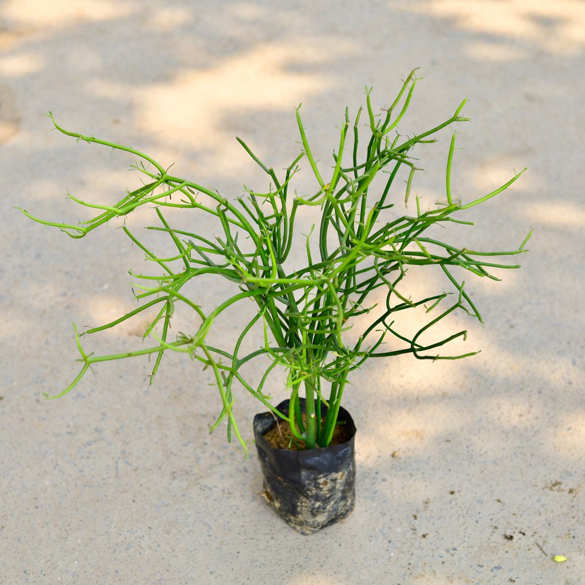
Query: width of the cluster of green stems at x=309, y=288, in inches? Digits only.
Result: 18.5
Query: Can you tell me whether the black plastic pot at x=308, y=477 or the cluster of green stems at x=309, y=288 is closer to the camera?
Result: cluster of green stems
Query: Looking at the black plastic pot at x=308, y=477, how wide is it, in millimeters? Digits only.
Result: 115
